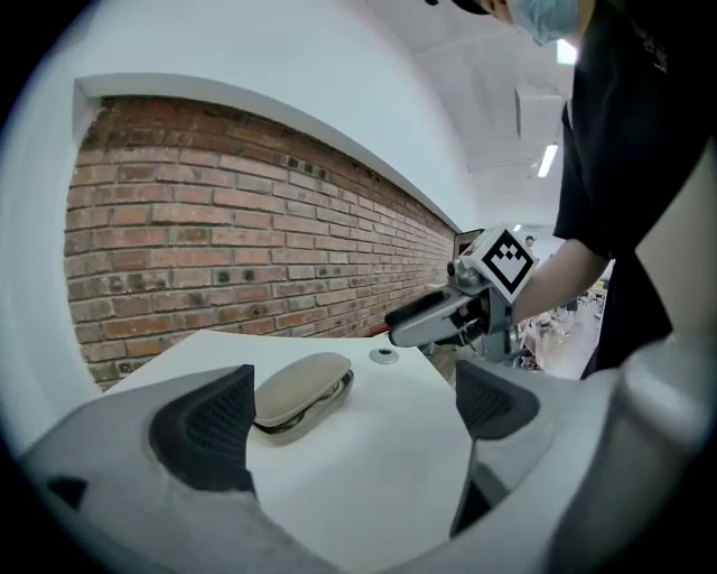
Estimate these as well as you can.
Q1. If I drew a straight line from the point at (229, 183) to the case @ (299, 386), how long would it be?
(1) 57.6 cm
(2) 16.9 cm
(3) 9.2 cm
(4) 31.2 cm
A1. 1

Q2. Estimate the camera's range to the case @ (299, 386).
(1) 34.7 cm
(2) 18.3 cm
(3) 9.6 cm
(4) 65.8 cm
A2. 2

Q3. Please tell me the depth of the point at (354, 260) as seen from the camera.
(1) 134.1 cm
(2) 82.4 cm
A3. 2

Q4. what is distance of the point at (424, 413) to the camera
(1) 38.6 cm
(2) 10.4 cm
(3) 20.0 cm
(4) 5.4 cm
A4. 3

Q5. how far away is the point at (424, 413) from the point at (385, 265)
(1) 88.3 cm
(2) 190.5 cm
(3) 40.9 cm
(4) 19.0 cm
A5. 1

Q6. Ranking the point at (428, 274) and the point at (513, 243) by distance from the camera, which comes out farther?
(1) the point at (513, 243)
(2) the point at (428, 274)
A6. 2

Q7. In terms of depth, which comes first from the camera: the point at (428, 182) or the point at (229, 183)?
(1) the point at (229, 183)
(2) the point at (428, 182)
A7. 1

